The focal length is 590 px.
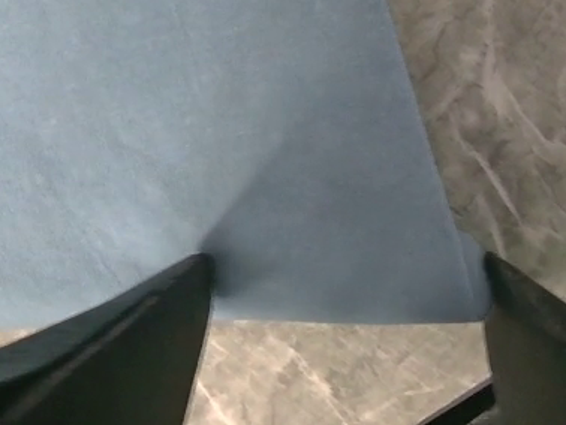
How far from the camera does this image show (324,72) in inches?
5.08

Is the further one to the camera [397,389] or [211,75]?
[397,389]

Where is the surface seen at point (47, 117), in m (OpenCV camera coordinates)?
(-0.056, -0.023, 0.150)

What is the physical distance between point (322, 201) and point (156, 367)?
0.053m

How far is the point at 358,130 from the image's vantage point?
13.3cm

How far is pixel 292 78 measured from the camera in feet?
0.432

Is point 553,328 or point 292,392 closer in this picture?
point 553,328

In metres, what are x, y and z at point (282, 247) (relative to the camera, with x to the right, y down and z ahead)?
(0.000, 0.009, 0.153)

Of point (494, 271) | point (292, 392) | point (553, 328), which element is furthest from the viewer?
point (292, 392)

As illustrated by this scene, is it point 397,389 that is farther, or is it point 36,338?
point 397,389

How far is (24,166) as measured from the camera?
159mm

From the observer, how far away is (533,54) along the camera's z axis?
11.8 cm

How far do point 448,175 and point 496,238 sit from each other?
2.1cm

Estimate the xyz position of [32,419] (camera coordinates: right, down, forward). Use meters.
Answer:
(-0.031, 0.026, 0.078)

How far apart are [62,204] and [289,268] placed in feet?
0.202

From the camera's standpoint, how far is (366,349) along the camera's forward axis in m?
0.166

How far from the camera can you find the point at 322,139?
0.136 metres

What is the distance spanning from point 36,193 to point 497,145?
0.385ft

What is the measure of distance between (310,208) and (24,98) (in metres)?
0.073

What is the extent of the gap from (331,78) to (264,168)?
2.8 cm

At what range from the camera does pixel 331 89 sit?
130 millimetres

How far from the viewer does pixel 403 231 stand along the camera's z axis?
14.3cm

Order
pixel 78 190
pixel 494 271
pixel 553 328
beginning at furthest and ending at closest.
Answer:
pixel 78 190, pixel 494 271, pixel 553 328
